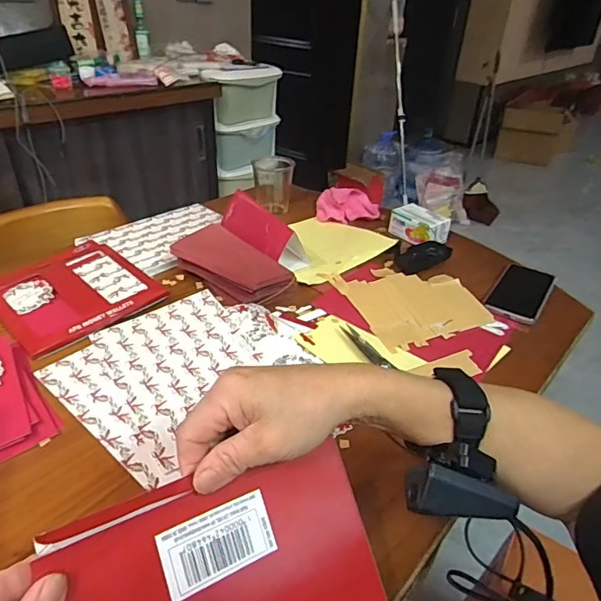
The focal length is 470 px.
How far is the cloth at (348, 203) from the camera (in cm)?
97.8
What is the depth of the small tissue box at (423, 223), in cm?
91.4
